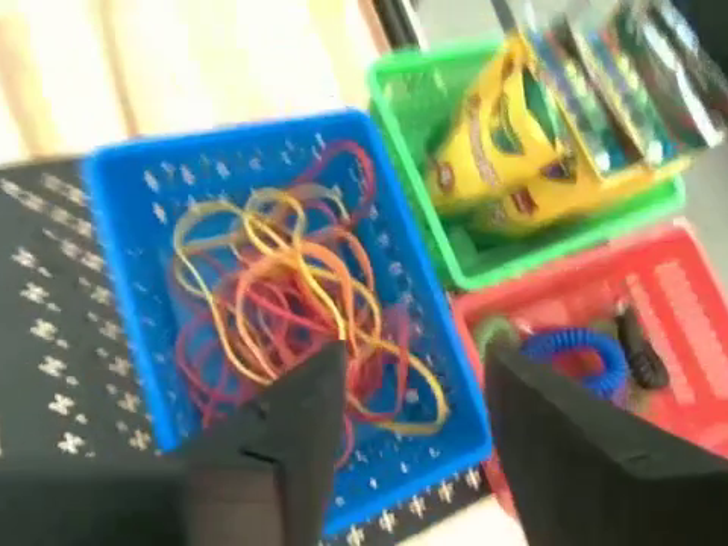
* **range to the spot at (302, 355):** 0.211 metres.
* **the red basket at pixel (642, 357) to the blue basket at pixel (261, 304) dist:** 0.194 metres.
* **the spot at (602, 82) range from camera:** 0.194 metres.
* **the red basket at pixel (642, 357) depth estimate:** 0.249 metres.
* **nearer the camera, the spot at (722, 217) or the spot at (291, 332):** The spot at (291, 332).
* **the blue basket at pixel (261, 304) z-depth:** 0.209 metres.
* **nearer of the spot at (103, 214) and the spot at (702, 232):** The spot at (103, 214).
